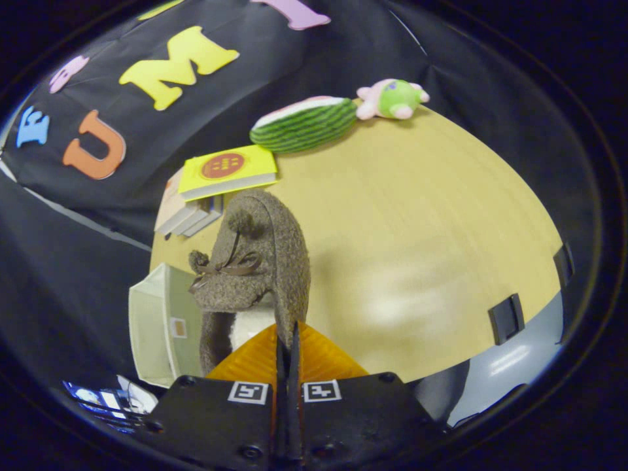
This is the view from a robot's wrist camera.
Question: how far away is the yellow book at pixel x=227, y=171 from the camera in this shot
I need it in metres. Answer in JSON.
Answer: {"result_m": 0.515}

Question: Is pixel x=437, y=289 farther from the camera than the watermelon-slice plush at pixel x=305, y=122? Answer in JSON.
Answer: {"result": false}

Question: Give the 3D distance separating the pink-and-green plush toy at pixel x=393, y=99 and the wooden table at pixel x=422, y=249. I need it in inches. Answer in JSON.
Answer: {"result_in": 15.1}

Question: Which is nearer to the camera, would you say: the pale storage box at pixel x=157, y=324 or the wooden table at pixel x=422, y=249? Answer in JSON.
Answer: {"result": "wooden table"}

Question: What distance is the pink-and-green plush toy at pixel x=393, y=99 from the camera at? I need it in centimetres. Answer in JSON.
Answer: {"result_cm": 37.1}

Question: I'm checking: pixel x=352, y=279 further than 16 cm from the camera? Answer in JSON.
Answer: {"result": true}

